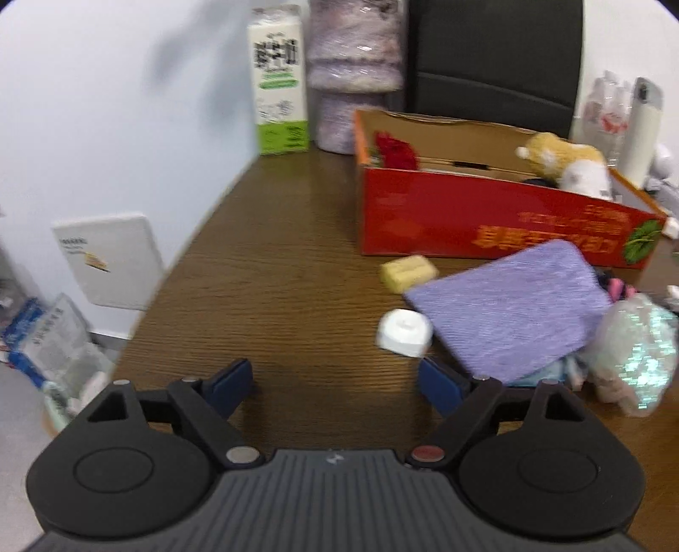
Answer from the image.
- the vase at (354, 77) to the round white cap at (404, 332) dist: 33 cm.
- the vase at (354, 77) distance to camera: 34 cm.
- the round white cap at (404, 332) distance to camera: 17 cm.
